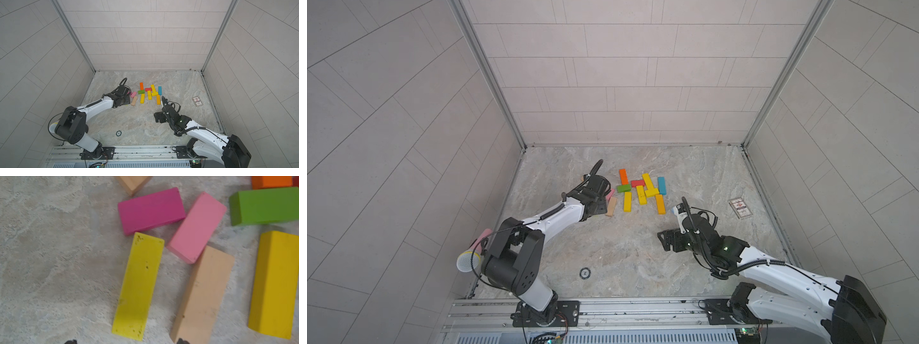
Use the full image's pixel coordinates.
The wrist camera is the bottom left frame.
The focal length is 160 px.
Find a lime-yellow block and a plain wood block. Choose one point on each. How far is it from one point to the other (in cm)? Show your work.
Lime-yellow block: at (139, 285), depth ≈ 14.0 cm
Plain wood block: at (202, 299), depth ≈ 14.1 cm
Gap across the image ≈ 5.7 cm
Depth gap = 14.1 - 14.0 = 0.1 cm
Distance = √(gap across the image² + depth gap²) = √(5.7² + 0.1²) = 5.7 cm
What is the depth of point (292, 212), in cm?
14.7
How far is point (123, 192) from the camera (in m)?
0.159
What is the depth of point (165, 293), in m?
0.154
